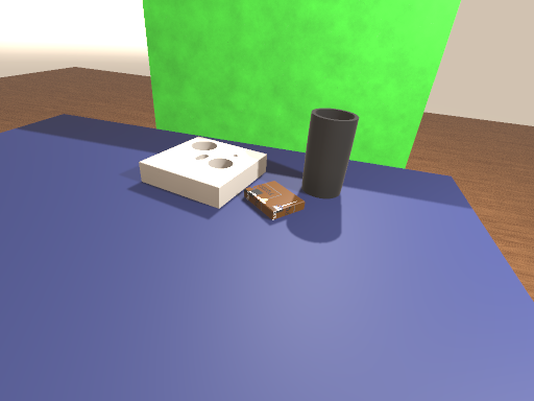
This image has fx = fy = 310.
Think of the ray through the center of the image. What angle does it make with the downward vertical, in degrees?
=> 59
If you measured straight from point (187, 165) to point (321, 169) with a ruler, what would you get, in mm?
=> 165
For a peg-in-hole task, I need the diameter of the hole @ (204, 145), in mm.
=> 36
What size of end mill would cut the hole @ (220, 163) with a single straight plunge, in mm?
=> 32
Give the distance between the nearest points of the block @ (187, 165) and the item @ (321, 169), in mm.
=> 58
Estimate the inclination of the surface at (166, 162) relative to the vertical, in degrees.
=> 90
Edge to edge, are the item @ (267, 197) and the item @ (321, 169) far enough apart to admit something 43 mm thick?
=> Nope
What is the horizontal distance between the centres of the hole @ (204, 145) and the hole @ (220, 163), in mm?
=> 64
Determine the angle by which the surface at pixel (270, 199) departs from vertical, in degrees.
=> 89
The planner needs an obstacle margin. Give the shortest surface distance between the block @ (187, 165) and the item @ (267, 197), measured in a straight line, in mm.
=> 10
